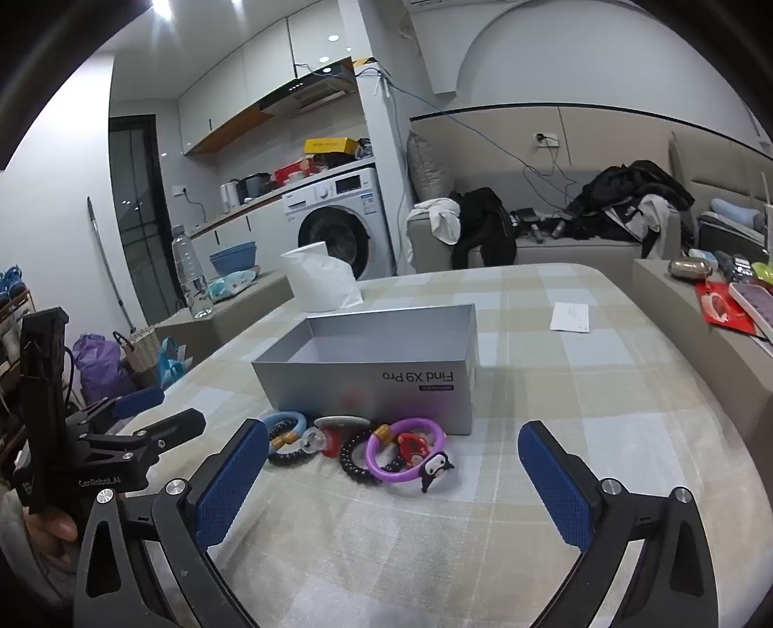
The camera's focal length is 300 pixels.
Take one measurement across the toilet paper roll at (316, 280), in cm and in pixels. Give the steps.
Real span ≈ 12.3 cm
Opposite edges: (292, 291), (350, 266)
Span in the image = √((350 - 292)² + (291 - 266)²) = 63 px
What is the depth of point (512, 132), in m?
1.453
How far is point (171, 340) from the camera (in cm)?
46.4
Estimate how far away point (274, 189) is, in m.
1.665
